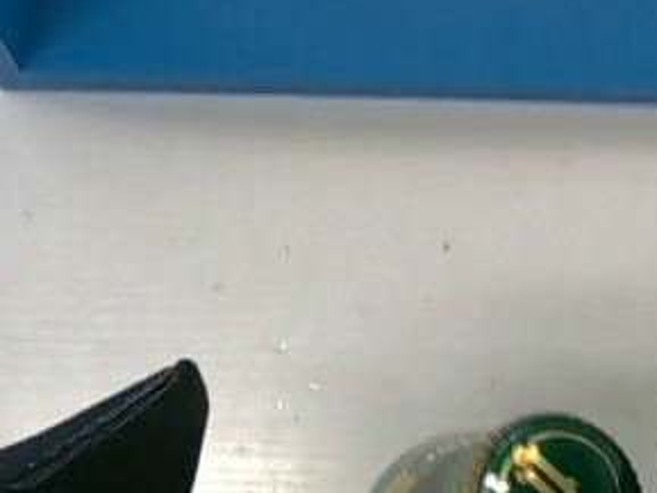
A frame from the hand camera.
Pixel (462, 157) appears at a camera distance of 365 millimeters.
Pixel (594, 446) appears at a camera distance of 126 millimeters.
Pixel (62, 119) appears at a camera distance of 379 millimeters.
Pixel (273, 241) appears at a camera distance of 353 millimeters.
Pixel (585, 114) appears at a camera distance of 371 millimeters.
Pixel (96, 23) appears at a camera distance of 385 millimeters.
